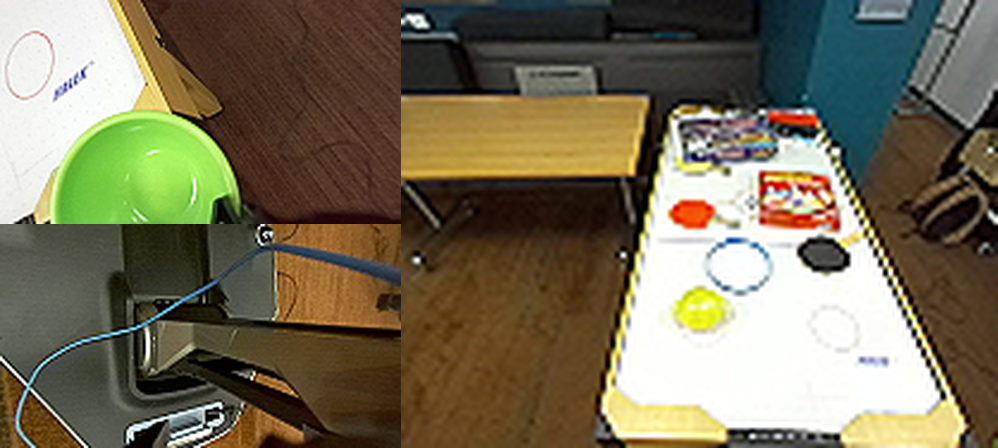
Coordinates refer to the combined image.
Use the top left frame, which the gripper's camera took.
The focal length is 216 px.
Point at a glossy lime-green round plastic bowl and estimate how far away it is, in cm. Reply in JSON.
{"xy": [144, 175], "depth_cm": 19.5}
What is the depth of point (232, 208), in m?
0.13
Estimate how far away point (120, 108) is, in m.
0.30
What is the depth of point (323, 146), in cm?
89.0
